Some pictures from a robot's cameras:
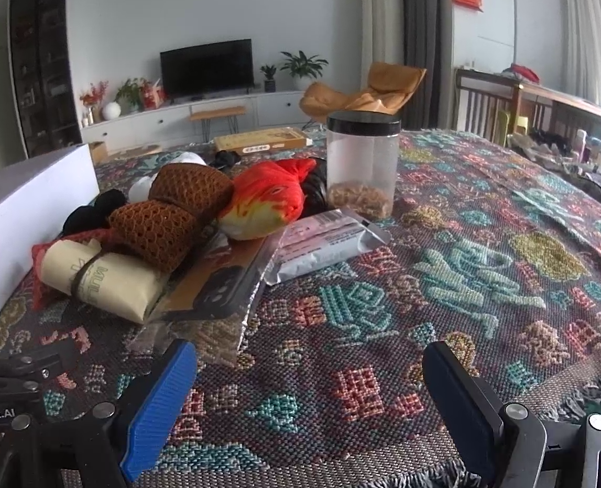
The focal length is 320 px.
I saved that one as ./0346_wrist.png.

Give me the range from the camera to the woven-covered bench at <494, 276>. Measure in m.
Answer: 0.270 meters
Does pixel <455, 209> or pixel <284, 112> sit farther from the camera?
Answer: Pixel <284, 112>
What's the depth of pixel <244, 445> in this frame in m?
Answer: 0.154 meters
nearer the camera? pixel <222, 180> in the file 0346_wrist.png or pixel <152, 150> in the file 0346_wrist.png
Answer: Pixel <222, 180> in the file 0346_wrist.png
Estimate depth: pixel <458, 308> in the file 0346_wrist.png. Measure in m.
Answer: 0.240 meters
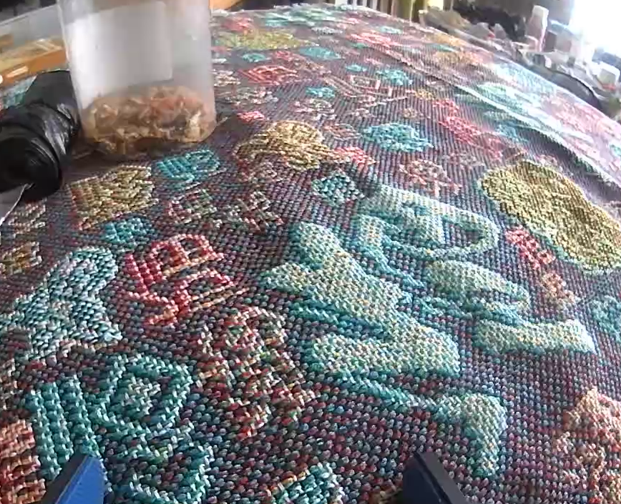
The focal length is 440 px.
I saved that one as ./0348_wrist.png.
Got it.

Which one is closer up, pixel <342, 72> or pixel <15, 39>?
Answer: Pixel <342, 72>
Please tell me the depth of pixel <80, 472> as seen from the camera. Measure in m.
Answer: 0.083 meters
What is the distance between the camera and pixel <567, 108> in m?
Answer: 0.406 meters
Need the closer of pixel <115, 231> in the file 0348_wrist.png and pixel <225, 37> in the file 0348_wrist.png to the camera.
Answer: Pixel <115, 231> in the file 0348_wrist.png
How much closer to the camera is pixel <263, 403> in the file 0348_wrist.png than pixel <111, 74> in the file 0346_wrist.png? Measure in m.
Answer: 2.324 meters
